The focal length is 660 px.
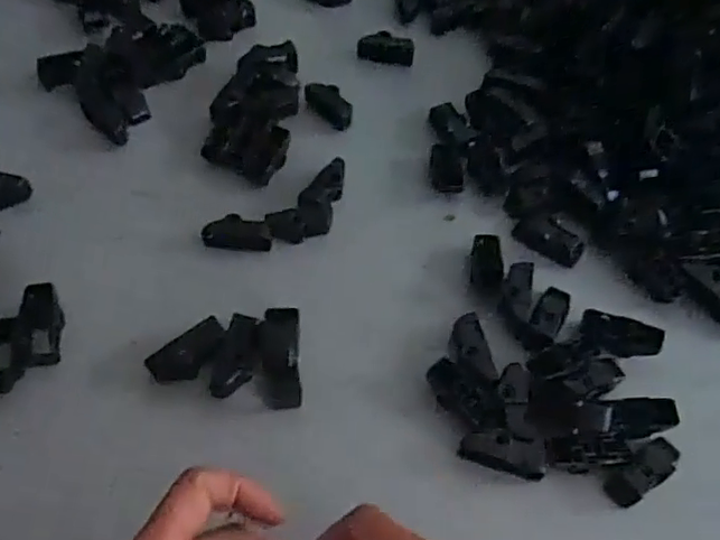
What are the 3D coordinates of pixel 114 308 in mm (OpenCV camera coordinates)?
(-157, 25, 419)

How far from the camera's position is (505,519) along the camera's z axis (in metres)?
0.358

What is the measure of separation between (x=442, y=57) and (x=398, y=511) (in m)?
0.369

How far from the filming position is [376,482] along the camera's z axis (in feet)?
1.181

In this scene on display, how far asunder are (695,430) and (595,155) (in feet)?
0.624

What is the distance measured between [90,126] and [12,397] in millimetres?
216

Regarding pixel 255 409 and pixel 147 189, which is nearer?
pixel 255 409

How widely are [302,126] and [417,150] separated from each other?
0.294 feet

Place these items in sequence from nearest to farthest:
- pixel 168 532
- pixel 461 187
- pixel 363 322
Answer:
pixel 168 532, pixel 363 322, pixel 461 187

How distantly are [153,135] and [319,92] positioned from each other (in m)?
0.131

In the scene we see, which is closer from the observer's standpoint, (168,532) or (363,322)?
(168,532)

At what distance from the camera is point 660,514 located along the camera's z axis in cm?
36.7

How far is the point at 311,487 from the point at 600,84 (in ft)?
1.156

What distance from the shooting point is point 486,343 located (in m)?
0.403

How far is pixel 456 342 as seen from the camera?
0.406 metres

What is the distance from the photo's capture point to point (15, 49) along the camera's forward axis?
55.4 centimetres

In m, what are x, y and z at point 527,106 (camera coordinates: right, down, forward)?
(0.126, -0.122, 0.507)

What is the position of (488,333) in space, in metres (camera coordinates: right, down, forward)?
(0.078, 0.038, 0.408)

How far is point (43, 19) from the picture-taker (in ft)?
1.881

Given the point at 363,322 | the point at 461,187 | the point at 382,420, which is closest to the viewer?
the point at 382,420

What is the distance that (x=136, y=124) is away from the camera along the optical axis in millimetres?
501

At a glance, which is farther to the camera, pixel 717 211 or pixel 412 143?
pixel 412 143

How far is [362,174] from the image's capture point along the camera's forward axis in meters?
0.485
